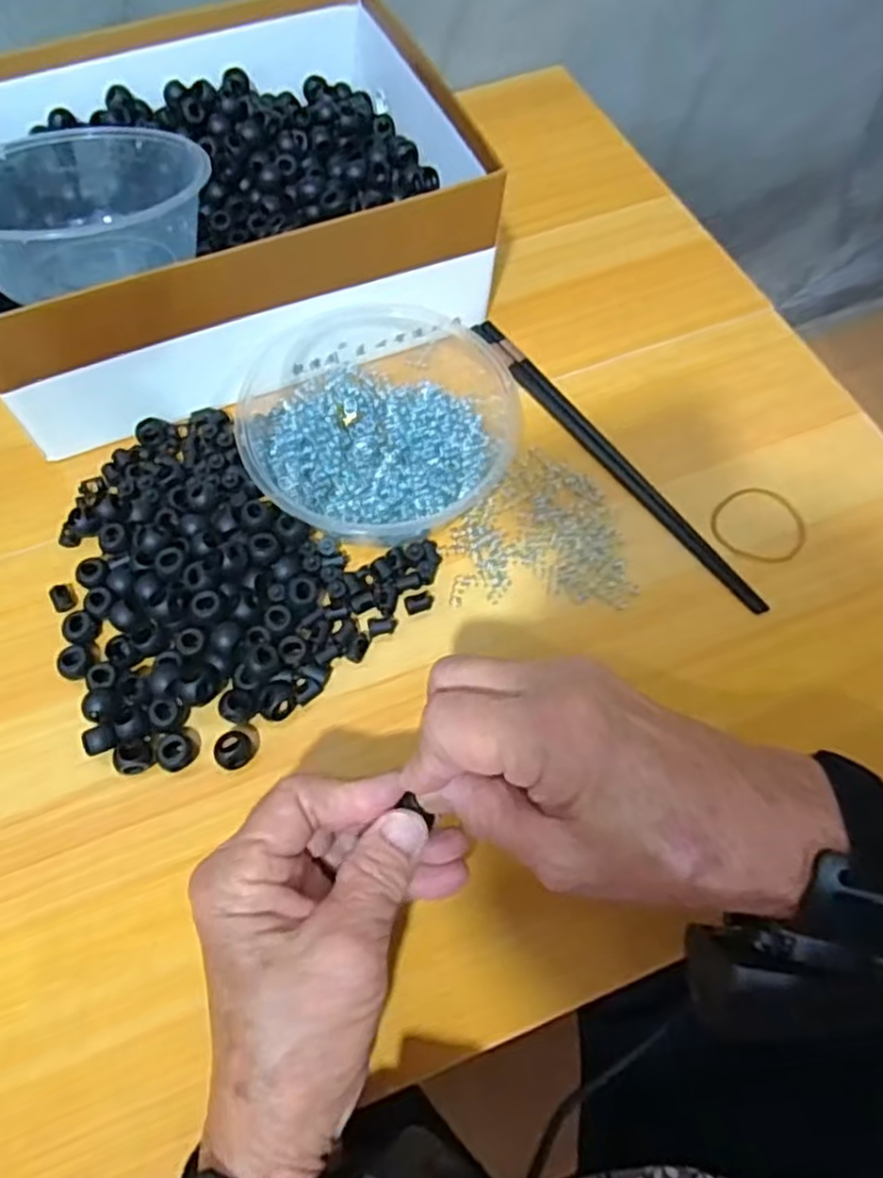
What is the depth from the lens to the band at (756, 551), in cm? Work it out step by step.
Edges: (708, 526), (806, 526)
Actual size across the line of sight ≈ 5.4 cm
Size in pixels = 806 − 708 = 98 px
Focal length ≈ 750 px
Distance from the camera = focal length × actual size / size in pixels = 750 × 5.4 / 98 = 41.3 cm
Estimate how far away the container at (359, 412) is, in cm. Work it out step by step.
Edges: (233, 425), (521, 425)
Actual size across the line of sight ≈ 16.1 cm
Size in pixels = 521 − 233 = 288 px
Distance from the camera = focal length × actual size / size in pixels = 750 × 16.1 / 288 = 41.9 cm
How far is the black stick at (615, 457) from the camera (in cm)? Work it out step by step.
Edges: (476, 326), (765, 613)
Actual size across the line of sight ≈ 23.6 cm
Size in pixels = √((765 − 476)² + (613 − 326)²) = 407 px
Distance from the camera = focal length × actual size / size in pixels = 750 × 23.6 / 407 = 43.5 cm
